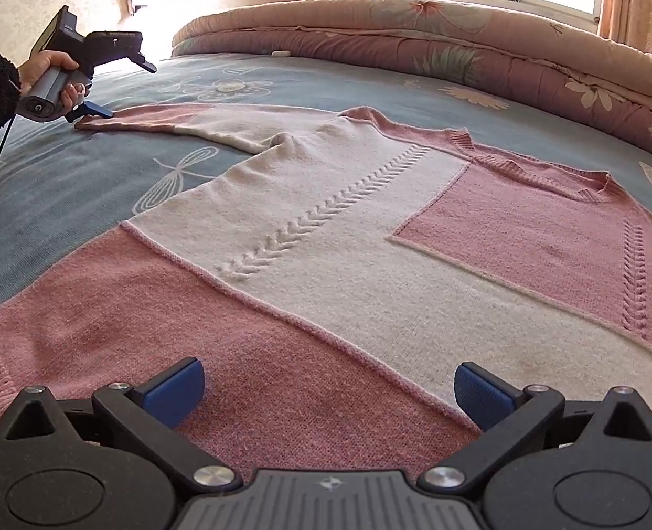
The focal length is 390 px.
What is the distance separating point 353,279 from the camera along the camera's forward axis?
0.22 metres

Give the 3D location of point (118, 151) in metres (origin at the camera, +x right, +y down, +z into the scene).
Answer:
(-0.237, -0.131, 0.390)

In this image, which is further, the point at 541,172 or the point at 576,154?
the point at 576,154

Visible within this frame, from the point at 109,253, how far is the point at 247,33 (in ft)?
3.82

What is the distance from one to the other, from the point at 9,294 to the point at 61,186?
0.556ft

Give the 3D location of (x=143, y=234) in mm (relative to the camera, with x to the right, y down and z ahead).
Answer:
(-124, -21, 245)

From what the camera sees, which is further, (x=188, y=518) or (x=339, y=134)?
(x=339, y=134)

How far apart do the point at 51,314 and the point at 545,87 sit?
3.130 ft

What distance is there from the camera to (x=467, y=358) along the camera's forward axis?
0.18 metres

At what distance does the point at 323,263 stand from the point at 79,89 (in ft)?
1.32

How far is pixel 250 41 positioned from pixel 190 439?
125.6 cm

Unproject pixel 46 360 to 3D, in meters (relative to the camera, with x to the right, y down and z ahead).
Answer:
(-0.147, 0.049, 0.162)

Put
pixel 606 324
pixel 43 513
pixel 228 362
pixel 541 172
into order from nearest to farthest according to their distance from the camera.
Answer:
pixel 43 513, pixel 228 362, pixel 606 324, pixel 541 172

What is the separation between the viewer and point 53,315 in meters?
0.19

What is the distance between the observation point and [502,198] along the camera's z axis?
0.32 metres

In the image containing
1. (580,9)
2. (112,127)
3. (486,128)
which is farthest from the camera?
(580,9)

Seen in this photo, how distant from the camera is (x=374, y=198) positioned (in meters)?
0.31

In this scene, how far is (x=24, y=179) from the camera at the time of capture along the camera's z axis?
35.2cm

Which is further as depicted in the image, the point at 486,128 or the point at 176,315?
the point at 486,128

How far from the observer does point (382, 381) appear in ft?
0.53

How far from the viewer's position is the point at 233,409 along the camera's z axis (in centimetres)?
15.2

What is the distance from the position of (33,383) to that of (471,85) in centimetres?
96.8

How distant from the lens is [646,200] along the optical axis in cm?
37.3
